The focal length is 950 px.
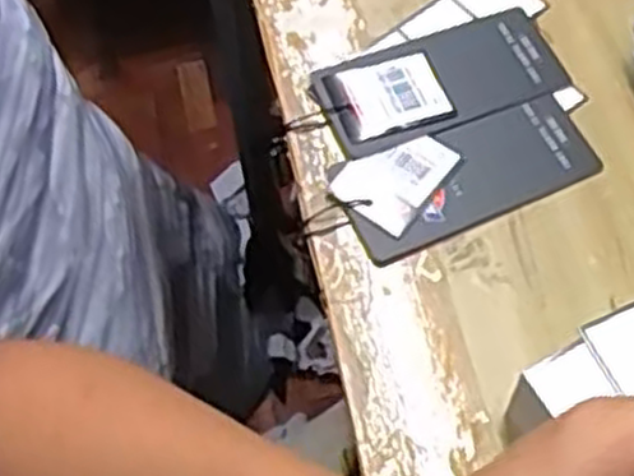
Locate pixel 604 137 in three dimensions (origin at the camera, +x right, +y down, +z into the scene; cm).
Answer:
(12.6, -4.5, 41.7)

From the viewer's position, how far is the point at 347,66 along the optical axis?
0.43m

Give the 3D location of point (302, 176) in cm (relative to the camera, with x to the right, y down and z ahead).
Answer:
(-0.6, -2.7, 40.7)

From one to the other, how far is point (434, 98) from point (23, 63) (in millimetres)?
466

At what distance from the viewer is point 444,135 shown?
0.41 metres

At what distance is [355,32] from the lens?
1.448ft

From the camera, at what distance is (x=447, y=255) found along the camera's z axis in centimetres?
39.1

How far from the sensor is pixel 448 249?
0.39 meters

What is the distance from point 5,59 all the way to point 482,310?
50.8 centimetres

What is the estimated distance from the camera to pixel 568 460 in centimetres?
22.2

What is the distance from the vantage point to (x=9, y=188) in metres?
0.74

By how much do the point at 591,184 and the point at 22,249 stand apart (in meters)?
0.50

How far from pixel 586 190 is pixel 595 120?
1.44 inches

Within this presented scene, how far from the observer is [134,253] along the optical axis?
101.8cm

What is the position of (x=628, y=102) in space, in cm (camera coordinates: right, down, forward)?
(13.9, -6.1, 42.5)

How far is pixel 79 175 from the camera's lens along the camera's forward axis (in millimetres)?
900

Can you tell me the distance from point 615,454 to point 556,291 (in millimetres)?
173
